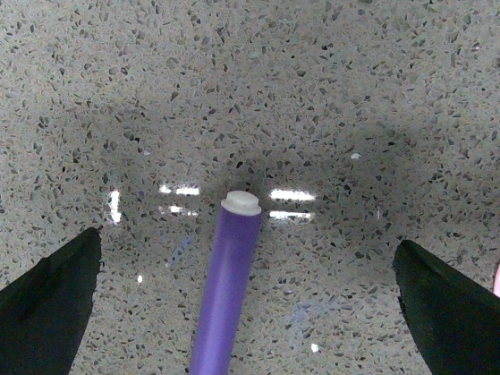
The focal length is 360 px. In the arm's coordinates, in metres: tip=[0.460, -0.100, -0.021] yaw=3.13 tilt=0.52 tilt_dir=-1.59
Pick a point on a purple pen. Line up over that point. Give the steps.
Purple pen: pixel (227, 285)
Going straight down, the gripper lands at: (237, 227)
Gap right in the picture ~ -0.003 m
Gap up in the picture ~ -0.021 m
Picture right, in the arm's axes = (cos(yaw), sin(yaw)) = (cos(3.13), sin(3.13)) = (-1.000, 0.012)
Picture up, in the arm's axes = (-sin(yaw), cos(yaw)) = (-0.012, -1.000)
Move = gap right * picture right + gap up * picture up = -0.003 * (-1.000, 0.012) + (-0.021) * (-0.012, -1.000) = (0.003, 0.021) m
Goal = tip + move = (0.460, -0.100) + (0.003, 0.021) = (0.463, -0.079) m
Distance to move = sqrt(0.003**2 + 0.021**2) = 0.021 m
Lined up before the move (within 0.02 m)? 0.021 >= 0.02, so no
